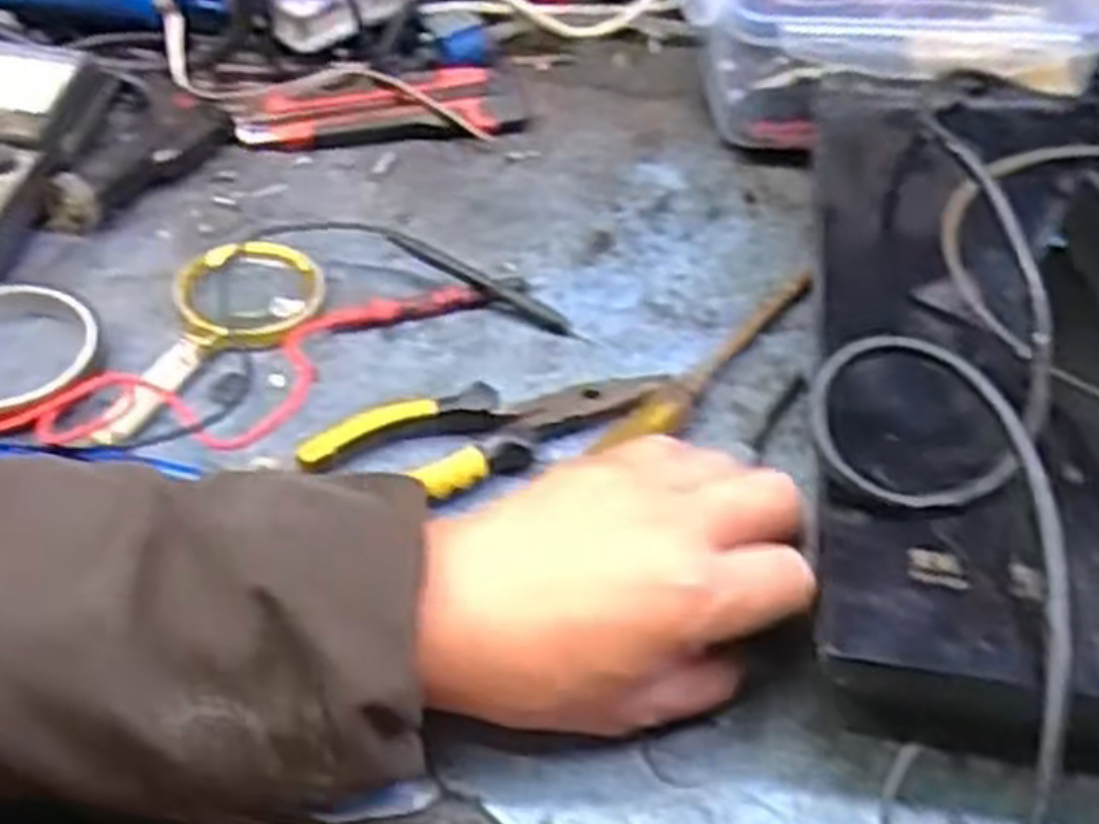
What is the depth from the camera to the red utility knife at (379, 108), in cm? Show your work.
Opposite edges: (232, 119), (521, 97)
Actual span parallel to the image plane ≈ 16.3 cm
Span in the image = sqrt((521 - 232)^2 + (119 - 97)^2) = 290 px
Focal length ≈ 1240 px
Depth = focal length * actual span / span in the image = 1240 * 16.3 / 290 = 69.7 cm
